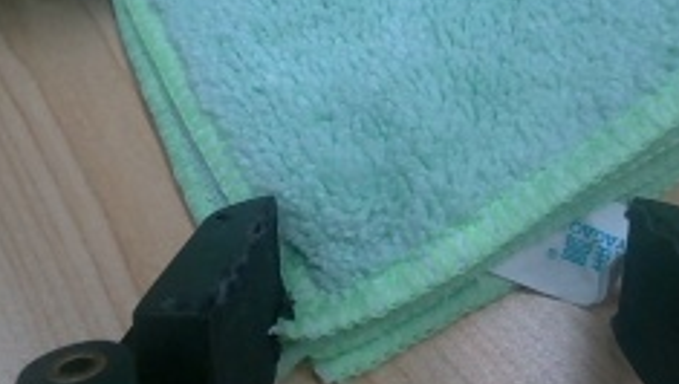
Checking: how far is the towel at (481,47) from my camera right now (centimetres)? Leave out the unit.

9.9

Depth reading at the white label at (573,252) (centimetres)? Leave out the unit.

9.1

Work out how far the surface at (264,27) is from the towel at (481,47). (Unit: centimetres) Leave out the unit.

3.9

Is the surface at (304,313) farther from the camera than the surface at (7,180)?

Nope.

